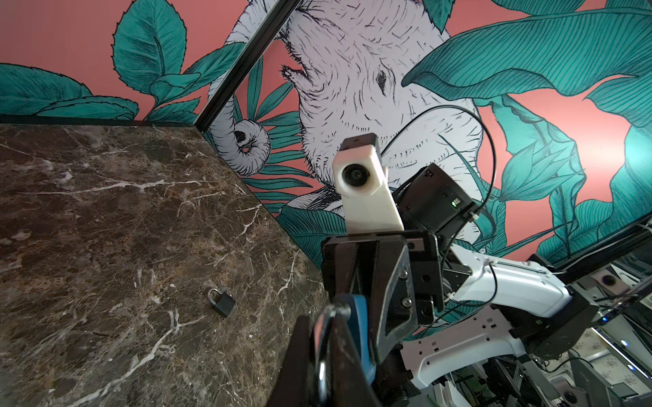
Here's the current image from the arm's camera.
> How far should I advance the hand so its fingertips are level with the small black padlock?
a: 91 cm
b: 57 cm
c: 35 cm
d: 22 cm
d
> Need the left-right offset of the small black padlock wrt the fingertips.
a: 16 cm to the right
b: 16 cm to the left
b
